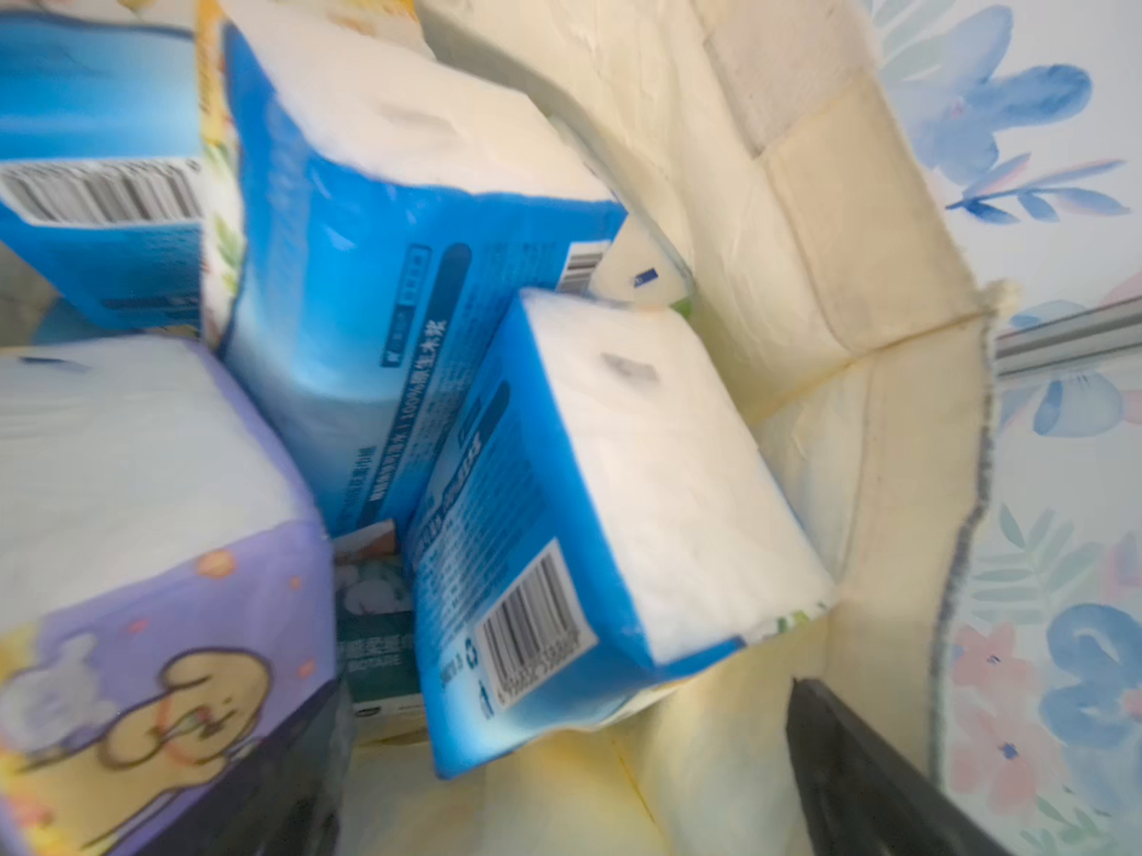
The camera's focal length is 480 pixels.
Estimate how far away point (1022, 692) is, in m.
0.41
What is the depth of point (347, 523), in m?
0.18
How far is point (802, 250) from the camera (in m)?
0.15
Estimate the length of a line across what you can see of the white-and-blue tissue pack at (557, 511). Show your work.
Actual size ≈ 13.3 cm
Endpoints: (414, 587), (739, 416)
Size in the image = √((739 − 414)² + (587 − 416)²) = 367 px
